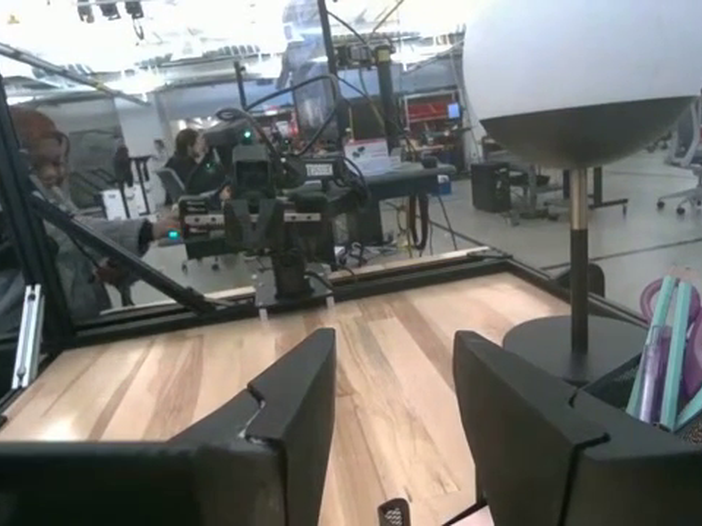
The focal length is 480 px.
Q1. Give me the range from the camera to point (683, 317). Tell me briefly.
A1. Roughly 28.8 cm.

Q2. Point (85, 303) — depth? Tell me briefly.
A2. About 81.2 cm from the camera.

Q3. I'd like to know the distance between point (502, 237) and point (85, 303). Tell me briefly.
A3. I get 352.0 cm.

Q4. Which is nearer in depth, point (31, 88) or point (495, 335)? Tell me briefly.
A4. It's point (495, 335).

